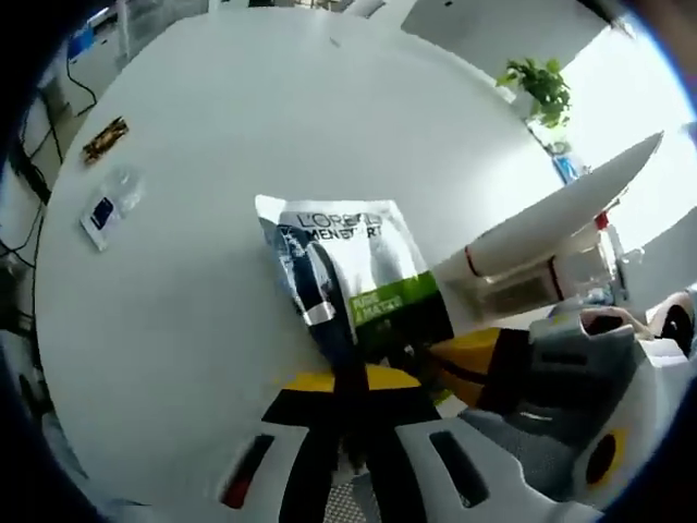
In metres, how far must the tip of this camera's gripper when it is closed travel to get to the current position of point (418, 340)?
0.048

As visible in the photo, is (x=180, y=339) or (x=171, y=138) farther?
(x=171, y=138)

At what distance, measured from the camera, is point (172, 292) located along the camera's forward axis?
0.107 metres

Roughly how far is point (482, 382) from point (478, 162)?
0.283 metres

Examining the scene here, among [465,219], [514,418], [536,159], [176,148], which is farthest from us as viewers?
[536,159]

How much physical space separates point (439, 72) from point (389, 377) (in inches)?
26.76

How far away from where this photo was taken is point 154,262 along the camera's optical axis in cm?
10.7

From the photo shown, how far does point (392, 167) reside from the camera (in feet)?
0.649

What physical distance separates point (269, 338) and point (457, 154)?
290mm

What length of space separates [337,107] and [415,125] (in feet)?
0.332

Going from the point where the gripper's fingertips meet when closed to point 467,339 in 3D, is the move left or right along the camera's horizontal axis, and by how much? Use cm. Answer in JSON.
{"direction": "right", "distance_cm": 6.8}

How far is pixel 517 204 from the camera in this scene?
273 mm

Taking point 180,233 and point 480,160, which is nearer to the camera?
point 180,233

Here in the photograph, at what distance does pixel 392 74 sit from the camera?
11.89 inches

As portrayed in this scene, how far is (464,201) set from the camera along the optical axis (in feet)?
0.717

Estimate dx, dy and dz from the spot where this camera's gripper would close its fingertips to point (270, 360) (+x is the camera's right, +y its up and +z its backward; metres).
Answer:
(-0.043, -0.004, 0.009)

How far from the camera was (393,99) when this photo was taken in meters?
0.256

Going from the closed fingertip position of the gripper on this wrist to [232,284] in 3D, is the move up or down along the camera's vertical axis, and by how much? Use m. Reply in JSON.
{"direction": "up", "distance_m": 0.037}

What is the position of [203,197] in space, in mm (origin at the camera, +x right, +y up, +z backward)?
(-104, 44, -132)

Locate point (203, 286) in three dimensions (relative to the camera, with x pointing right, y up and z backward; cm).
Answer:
(-8.8, -1.5, -11.5)

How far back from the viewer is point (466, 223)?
0.206m

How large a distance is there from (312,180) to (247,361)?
13.1 centimetres

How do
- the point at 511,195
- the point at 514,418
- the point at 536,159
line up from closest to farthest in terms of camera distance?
the point at 514,418 < the point at 511,195 < the point at 536,159

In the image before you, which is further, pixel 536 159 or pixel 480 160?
pixel 536 159

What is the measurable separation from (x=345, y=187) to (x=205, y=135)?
13.4 centimetres

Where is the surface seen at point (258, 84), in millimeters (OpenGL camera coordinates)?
(-108, 201, -190)

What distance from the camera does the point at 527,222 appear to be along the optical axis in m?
0.098
